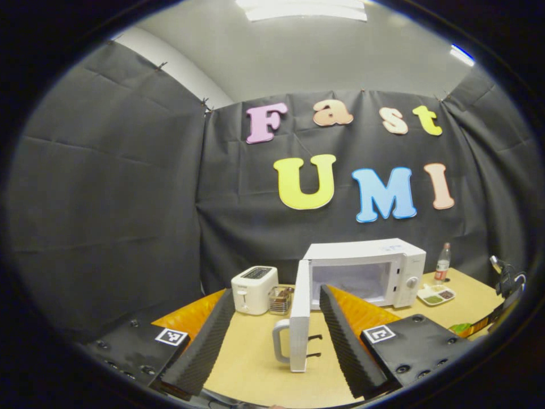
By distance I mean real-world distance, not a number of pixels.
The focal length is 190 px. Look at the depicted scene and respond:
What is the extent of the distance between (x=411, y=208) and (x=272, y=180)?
2.796 feet

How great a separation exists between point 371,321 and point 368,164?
3.429ft

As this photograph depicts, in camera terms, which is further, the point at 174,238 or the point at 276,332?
the point at 174,238

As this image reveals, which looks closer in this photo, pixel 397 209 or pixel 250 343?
pixel 250 343

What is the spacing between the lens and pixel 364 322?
0.075 meters

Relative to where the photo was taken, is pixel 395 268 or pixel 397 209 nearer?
pixel 395 268

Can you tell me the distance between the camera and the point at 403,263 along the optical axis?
0.473 m

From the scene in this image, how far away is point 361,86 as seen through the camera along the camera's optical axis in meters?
1.899

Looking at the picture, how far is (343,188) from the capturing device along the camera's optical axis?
94.9cm

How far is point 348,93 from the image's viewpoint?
101.2 cm

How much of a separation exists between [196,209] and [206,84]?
83.13 inches

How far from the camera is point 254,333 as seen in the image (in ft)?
1.587

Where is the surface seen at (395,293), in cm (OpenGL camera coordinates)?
(45.8, -37.4, -47.9)

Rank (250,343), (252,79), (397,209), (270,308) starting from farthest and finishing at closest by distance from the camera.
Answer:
(252,79) > (397,209) > (270,308) > (250,343)

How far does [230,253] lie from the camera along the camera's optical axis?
1.055 m

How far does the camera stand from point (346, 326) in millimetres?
74

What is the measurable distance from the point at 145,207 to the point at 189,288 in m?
0.567

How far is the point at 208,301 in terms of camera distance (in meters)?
0.115

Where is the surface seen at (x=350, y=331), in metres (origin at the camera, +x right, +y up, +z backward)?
(0.042, -0.077, -0.068)

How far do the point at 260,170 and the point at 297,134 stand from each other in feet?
1.149

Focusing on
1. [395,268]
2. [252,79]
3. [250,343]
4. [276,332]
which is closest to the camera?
[276,332]

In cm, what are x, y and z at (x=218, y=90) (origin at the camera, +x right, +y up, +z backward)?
(-80.8, 194.3, -213.7)

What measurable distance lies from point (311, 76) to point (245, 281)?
278.9cm
